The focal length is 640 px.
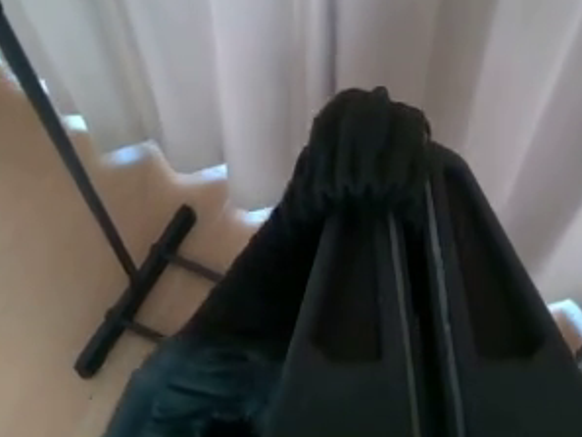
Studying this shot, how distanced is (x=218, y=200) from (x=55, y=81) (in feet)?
1.476

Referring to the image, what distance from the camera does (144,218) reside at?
4.792 ft

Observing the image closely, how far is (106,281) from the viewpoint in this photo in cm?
139.2

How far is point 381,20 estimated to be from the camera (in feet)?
2.687

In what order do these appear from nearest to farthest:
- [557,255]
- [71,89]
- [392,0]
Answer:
[392,0]
[557,255]
[71,89]

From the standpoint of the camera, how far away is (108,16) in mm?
1117

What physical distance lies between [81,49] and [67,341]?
1.906 ft

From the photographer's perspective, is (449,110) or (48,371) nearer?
(449,110)

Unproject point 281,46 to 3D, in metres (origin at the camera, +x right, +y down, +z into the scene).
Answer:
(-0.014, -0.281, 1.022)

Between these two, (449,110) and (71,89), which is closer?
(449,110)

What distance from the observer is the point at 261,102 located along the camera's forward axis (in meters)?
1.137

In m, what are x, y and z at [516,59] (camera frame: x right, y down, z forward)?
(0.288, -0.203, 0.773)

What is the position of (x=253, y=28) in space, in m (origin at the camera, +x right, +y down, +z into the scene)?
(-0.057, -0.299, 0.989)

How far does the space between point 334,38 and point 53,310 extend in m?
0.863

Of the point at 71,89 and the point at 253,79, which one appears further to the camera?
the point at 71,89

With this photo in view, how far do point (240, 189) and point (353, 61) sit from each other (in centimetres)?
55.4

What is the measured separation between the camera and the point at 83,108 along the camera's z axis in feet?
4.625

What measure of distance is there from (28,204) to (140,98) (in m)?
0.392

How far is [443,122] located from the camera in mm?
947

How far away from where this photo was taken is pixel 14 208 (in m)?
1.497

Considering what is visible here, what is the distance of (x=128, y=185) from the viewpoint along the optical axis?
4.947 ft

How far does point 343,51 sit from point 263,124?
1.168 feet

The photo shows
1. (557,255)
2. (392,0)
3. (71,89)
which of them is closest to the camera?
(392,0)
